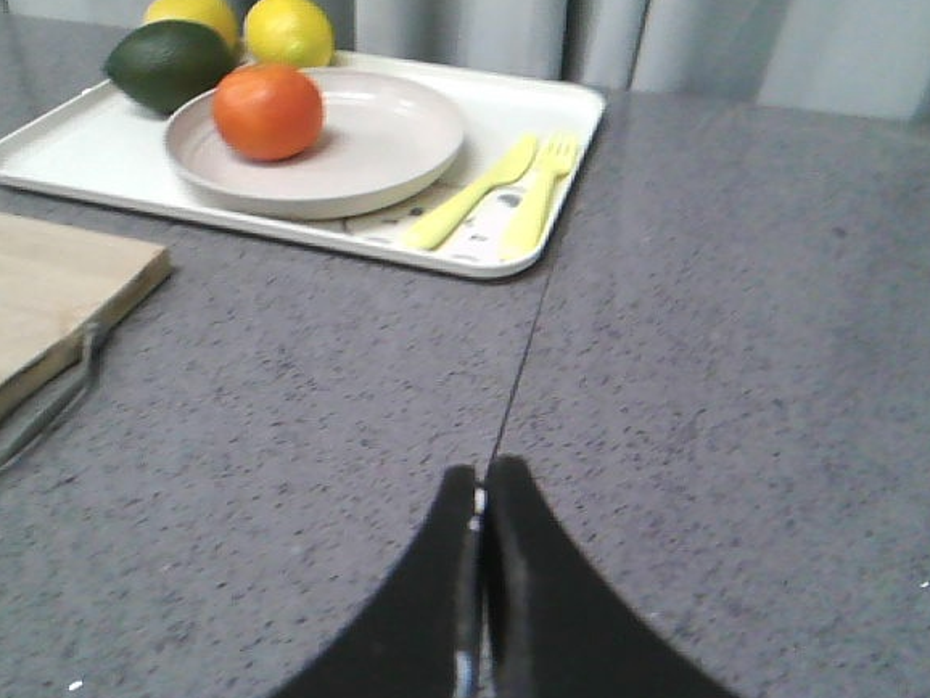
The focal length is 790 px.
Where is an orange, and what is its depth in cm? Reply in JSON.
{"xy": [267, 106], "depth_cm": 50.5}
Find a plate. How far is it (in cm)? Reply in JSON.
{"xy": [390, 139], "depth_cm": 58.0}
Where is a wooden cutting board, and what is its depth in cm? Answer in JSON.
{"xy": [42, 279], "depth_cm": 41.0}
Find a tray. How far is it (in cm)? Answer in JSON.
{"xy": [92, 150], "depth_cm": 55.3}
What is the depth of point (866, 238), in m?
0.50
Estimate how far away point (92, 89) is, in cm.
60.7
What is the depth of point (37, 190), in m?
0.50
